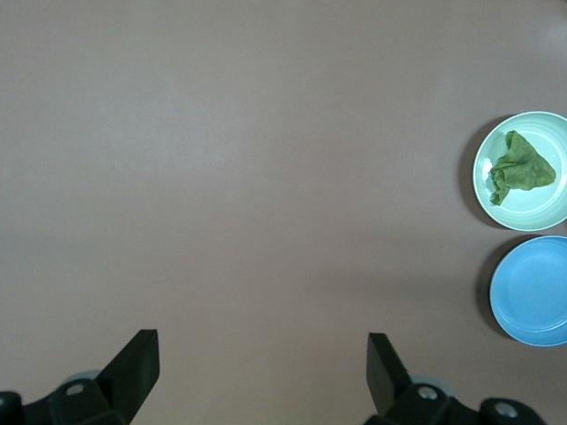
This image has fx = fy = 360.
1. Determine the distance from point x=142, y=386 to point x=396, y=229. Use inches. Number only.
21.7
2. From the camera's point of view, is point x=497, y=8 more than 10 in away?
yes
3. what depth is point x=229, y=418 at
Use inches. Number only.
25.9
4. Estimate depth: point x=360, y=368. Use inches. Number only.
25.4
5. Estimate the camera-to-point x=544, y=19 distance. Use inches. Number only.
23.1
